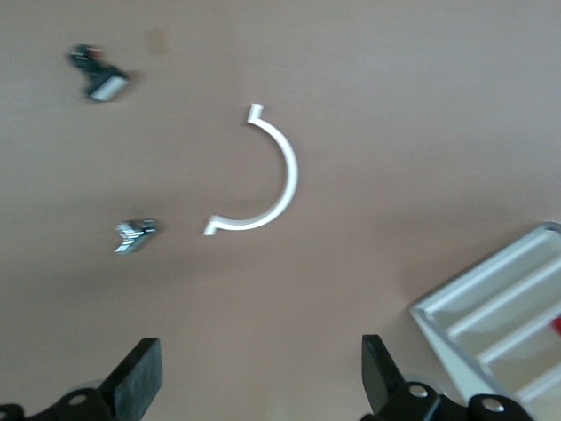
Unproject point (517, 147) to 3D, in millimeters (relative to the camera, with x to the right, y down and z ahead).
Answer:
(375, -99, 534)

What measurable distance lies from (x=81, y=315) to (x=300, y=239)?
351 millimetres

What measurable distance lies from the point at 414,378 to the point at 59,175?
26.11 inches

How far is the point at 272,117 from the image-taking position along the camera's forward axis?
1.578 feet

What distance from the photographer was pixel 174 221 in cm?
50.0

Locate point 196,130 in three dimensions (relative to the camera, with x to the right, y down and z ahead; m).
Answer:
(-0.115, -0.110, 0.474)

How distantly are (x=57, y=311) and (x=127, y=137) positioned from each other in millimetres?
283

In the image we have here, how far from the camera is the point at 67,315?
51.4 cm

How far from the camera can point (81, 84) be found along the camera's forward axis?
1.456 feet

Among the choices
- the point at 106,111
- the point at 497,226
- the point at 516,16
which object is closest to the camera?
the point at 106,111

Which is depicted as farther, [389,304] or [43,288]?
[389,304]

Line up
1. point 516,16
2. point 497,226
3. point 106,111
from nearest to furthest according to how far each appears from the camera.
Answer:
point 106,111 → point 516,16 → point 497,226

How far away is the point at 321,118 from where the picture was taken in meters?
0.489

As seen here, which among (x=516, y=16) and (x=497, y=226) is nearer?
(x=516, y=16)

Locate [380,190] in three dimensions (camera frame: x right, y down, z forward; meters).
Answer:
(0.153, -0.031, 0.524)

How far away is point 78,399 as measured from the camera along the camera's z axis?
103 millimetres

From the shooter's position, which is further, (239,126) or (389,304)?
(389,304)

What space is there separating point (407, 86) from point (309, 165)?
0.181m

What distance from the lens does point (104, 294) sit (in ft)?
1.685

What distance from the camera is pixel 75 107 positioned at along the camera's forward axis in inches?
17.68

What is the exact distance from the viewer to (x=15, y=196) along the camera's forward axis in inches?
18.36

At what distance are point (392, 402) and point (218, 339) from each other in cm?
49.7

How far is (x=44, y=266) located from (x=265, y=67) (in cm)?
42.0
